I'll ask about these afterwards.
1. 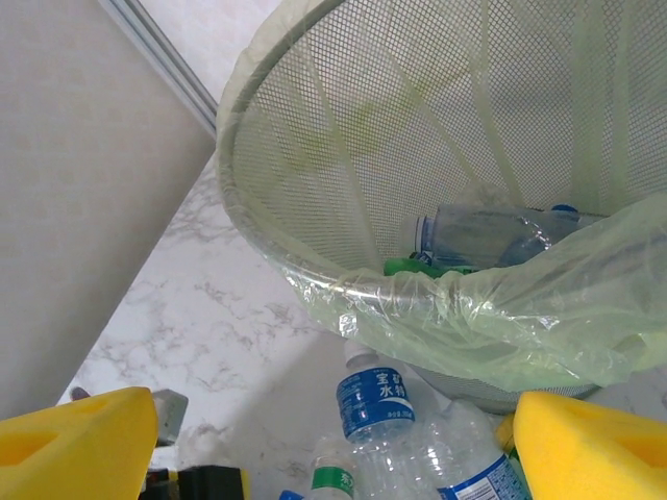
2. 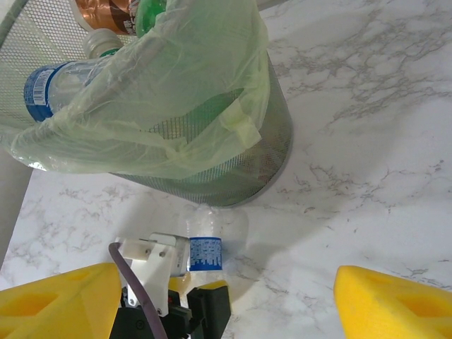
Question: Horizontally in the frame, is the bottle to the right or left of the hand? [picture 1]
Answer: Right

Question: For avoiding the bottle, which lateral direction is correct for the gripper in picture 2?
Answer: Right

